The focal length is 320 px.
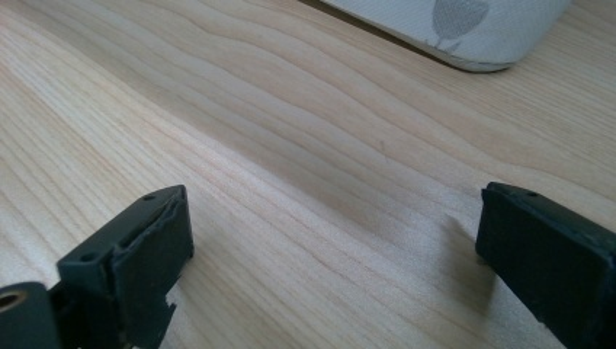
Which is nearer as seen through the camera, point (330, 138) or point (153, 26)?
point (330, 138)

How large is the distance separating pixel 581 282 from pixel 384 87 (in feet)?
0.309

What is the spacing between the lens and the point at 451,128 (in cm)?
12.2

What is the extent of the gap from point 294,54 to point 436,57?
0.061 metres

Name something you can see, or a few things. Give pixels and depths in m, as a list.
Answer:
- fabric bin (465, 34): 0.119 m

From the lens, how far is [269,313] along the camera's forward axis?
3.65 inches

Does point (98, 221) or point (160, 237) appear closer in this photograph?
point (160, 237)

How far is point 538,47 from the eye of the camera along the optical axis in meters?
0.141

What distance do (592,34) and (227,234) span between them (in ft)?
0.601

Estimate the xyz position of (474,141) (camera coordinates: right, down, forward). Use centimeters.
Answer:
(6.3, -1.2, 11.9)

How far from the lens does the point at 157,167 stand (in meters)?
0.115

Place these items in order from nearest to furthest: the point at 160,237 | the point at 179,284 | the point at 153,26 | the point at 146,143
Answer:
the point at 160,237 < the point at 179,284 < the point at 146,143 < the point at 153,26

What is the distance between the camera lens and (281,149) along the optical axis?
0.118 m

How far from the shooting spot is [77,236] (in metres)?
0.103

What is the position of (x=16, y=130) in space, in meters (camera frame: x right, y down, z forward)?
(-0.112, -0.017, 0.121)

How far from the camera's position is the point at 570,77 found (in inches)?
5.23

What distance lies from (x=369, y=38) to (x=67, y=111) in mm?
132

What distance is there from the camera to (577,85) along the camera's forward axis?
131mm
